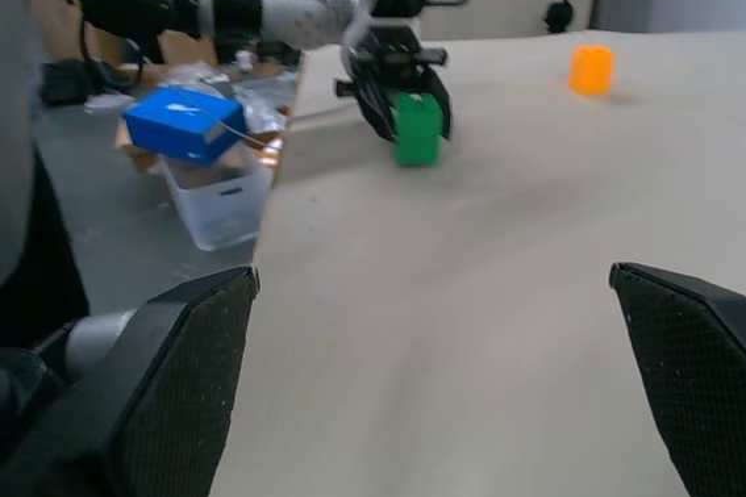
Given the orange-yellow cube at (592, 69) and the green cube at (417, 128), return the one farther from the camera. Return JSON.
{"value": "orange-yellow cube"}
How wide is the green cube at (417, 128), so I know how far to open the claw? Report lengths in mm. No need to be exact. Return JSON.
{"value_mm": 31}
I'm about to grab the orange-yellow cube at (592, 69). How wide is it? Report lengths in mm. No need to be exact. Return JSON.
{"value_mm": 43}
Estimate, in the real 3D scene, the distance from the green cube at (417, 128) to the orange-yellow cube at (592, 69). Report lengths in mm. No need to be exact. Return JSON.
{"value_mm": 251}
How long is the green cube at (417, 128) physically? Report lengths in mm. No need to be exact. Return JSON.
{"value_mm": 50}
